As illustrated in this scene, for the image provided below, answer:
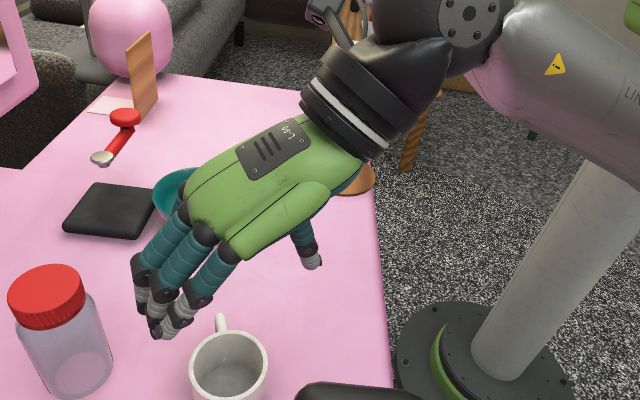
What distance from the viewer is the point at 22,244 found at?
1.751 feet

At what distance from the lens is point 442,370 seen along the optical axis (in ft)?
3.967

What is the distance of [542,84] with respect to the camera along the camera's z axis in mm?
223

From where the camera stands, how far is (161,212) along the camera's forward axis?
55.0 cm

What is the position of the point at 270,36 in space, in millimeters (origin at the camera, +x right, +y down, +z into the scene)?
(-413, -1365, 3520)

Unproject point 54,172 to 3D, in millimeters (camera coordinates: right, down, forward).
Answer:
(-409, -42, 650)

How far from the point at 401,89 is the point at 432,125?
2.541 metres

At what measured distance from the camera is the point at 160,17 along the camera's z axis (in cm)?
86.3

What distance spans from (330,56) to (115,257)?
43.7cm

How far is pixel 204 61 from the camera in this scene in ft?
6.619

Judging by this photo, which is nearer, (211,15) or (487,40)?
(487,40)

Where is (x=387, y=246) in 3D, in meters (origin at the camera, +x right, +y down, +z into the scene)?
(0.276, 0.190, 1.726)

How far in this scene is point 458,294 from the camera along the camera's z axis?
157.4 cm

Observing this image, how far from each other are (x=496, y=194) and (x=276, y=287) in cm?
185.6

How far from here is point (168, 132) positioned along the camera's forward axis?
0.779 meters

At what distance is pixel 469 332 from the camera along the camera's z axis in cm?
127.5

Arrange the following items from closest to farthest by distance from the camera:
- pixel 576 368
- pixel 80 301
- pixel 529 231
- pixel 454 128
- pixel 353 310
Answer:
pixel 80 301, pixel 353 310, pixel 576 368, pixel 529 231, pixel 454 128

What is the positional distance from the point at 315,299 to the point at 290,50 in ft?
10.160

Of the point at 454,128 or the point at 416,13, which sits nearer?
the point at 416,13

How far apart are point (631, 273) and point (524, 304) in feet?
3.768

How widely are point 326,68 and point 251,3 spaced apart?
300.5 cm

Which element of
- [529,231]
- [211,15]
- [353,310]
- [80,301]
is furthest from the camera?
[211,15]
